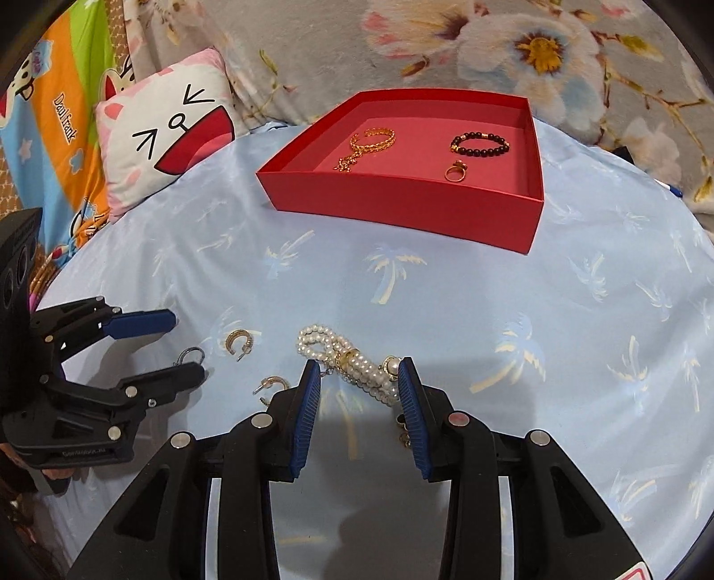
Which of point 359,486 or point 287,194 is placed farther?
point 287,194

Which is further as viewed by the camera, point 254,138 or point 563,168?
point 254,138

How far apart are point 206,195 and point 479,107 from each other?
1.318 feet

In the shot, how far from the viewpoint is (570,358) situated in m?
0.121

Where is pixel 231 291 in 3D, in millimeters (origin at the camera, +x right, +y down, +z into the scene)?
(-97, -7, 195)

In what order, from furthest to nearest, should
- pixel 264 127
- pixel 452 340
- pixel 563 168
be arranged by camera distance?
pixel 264 127 > pixel 563 168 > pixel 452 340

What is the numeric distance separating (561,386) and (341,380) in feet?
0.388

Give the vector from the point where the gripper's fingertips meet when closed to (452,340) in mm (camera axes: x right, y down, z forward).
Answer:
(50, -14, 15)

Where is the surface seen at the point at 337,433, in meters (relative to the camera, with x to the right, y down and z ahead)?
(-0.010, 0.064, 0.121)

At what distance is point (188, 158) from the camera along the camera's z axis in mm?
432

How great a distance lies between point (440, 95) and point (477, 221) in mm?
251

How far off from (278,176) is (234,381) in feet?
0.571

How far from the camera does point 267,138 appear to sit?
428 mm

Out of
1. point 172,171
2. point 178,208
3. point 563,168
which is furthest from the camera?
point 172,171

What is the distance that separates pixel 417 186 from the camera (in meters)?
0.171

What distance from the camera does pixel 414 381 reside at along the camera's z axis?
0.101 meters

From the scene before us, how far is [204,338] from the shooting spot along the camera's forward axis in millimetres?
169

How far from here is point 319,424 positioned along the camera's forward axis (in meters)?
0.125

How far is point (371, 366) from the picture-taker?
0.441 feet

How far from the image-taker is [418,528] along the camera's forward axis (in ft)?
0.280

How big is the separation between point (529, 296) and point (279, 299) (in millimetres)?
165

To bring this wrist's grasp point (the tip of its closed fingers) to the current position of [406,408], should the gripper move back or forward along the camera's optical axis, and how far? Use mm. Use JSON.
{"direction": "back", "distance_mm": 31}

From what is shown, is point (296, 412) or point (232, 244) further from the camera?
point (232, 244)

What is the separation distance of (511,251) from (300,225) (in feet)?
0.580

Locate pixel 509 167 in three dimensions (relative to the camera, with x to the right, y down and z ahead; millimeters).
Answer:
(153, -136, 228)

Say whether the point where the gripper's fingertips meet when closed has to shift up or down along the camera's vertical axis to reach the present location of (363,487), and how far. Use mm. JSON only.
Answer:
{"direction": "down", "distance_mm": 46}

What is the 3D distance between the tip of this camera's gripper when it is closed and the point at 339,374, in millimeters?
16
